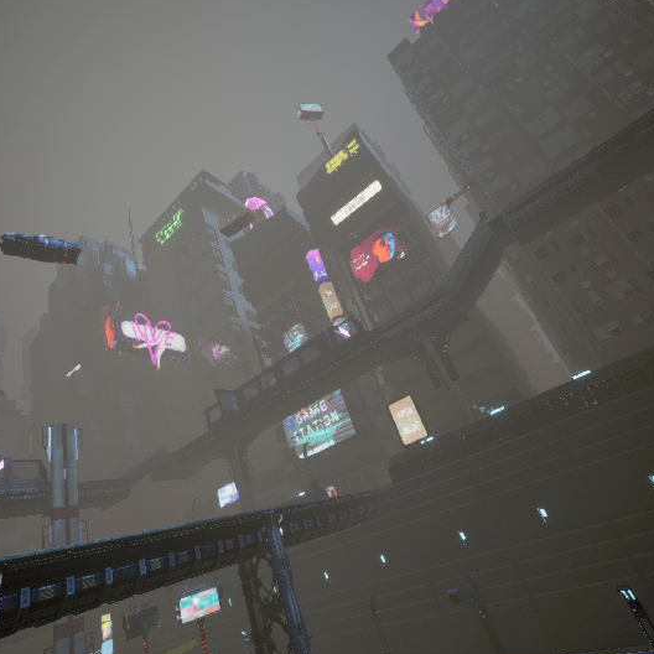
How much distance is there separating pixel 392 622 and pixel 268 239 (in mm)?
51766

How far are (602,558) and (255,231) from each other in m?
56.6

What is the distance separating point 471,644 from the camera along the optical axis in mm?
25646

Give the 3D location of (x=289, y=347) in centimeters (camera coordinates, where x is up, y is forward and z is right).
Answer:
(-280, 5204, -516)

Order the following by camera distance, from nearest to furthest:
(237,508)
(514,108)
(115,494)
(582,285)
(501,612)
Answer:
(501,612) → (582,285) → (115,494) → (514,108) → (237,508)

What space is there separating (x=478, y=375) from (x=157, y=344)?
2080 inches

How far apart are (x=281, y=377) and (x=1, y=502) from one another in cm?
2658

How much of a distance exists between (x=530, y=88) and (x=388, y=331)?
97.8ft

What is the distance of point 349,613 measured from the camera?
3019 cm

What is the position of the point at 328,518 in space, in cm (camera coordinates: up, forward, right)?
(-1240, 2498, 5)

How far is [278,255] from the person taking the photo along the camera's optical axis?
5950cm

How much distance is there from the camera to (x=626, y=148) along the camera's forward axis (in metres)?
28.9

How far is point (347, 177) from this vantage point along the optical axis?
55.4 m

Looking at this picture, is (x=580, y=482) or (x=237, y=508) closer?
(x=580, y=482)

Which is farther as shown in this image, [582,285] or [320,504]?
[582,285]

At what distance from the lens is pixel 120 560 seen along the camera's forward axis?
46.1ft

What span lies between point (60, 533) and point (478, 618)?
111 feet

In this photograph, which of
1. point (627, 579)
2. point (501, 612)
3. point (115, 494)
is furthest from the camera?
point (115, 494)

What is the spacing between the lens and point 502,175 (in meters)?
42.7

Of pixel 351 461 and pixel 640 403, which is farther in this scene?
pixel 351 461

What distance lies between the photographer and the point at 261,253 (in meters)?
61.6

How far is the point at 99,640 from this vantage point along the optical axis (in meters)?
46.6

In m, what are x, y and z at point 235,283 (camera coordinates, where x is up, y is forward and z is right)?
(8.45, 77.10, -18.06)
